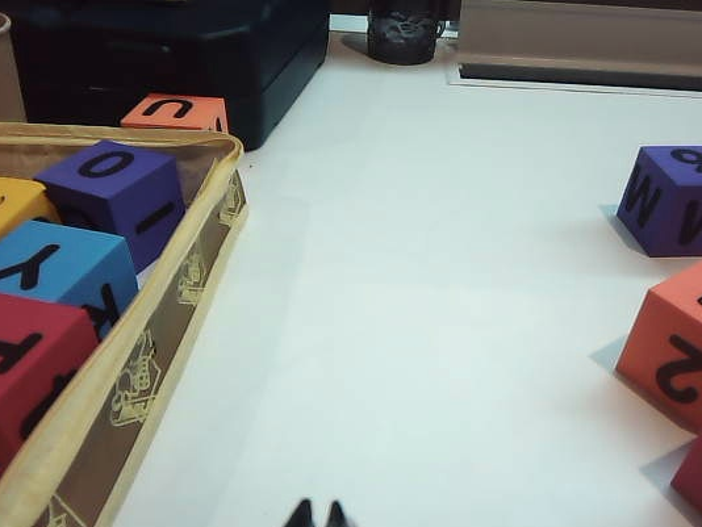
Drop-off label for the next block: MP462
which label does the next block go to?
The next block goes to MP462.

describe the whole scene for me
A white tabletop has a clear open area in the middle, with a bin of colorful lettered blocks on the left and more blocks along the right edge. Behind the bin there's an orange block next to a large black case or box. A dark mug-like object sits at the back, and two dark gripper tips show at the bottom edge.

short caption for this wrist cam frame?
Colorful letter blocks on a white tabletop

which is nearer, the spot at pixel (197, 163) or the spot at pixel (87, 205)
the spot at pixel (87, 205)

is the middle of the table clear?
Yes, the middle of the white surface is empty.

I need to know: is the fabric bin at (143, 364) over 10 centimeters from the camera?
yep

